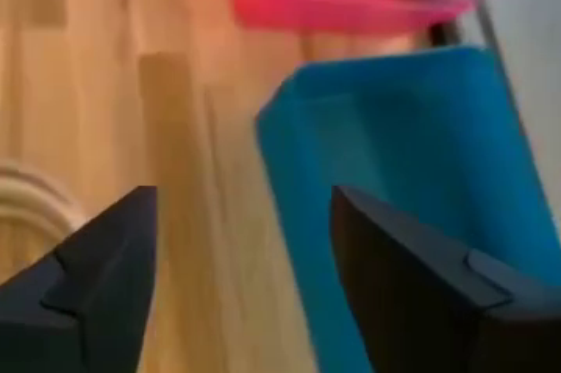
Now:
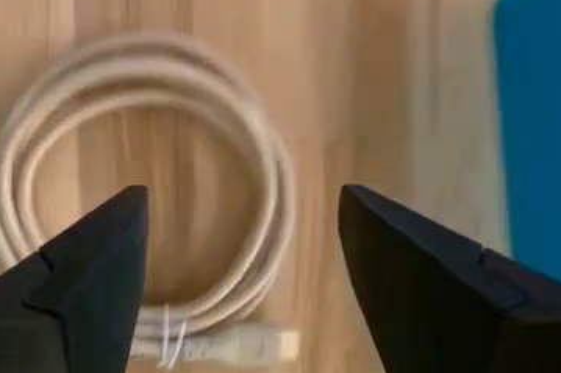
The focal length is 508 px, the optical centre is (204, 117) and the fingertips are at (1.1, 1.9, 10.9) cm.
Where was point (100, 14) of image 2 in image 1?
out of view
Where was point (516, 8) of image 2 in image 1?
[264, 123]
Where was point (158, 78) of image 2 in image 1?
out of view
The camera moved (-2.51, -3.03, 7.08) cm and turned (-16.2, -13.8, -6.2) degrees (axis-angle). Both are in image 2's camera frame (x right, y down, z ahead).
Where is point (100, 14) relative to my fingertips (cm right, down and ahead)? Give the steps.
Same point in image 1: out of view, so can't triangulate
Estimated depth ≈ 23.1 cm
Right of the camera = (x - centre x) * depth / focal length = (100 - 204) * 23.1 / 508 = -4.7 cm
Down from the camera = (y - centre y) * depth / focal length = (14 - 117) * 23.1 / 508 = -4.7 cm
From the fingertips = (right, down, depth) - fingertips = (-4.7, -4.7, 23.1) - (1.1, 1.9, 10.9) = (-5.8, -6.6, 12.2) cm
Between the fingers? no
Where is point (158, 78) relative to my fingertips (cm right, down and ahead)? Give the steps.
Same point in image 1: out of view, so can't triangulate
Estimated depth ≈ 23.5 cm
Right of the camera = (x - centre x) * depth / focal length = (158 - 204) * 23.5 / 508 = -2.1 cm
Down from the camera = (y - centre y) * depth / focal length = (78 - 117) * 23.5 / 508 = -1.8 cm
From the fingertips = (right, down, depth) - fingertips = (-2.1, -1.8, 23.5) - (1.1, 1.9, 10.9) = (-3.2, -3.7, 12.6) cm
Between the fingers? no
